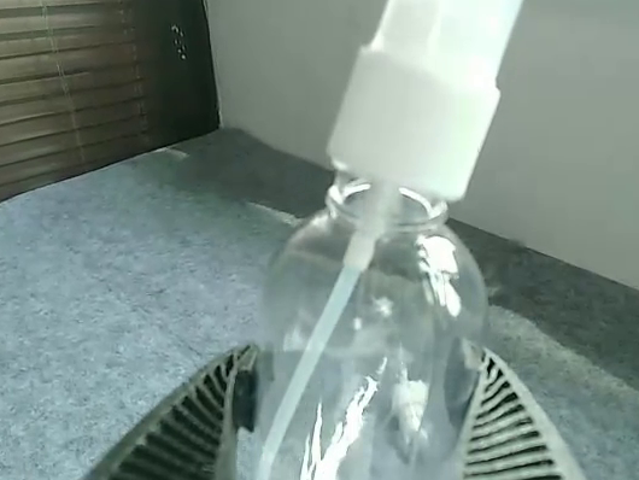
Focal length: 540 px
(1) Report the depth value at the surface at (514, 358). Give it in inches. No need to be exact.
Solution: 15 inches.
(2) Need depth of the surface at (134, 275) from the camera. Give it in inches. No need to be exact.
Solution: 19 inches.
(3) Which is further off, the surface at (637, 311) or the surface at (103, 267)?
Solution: The surface at (103, 267).
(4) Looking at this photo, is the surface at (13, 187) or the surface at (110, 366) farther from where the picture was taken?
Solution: The surface at (13, 187).
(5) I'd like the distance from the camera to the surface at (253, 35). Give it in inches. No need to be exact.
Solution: 26 inches.
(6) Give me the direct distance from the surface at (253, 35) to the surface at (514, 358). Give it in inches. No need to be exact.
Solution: 19 inches.
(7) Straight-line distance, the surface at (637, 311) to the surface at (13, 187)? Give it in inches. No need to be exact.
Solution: 25 inches.
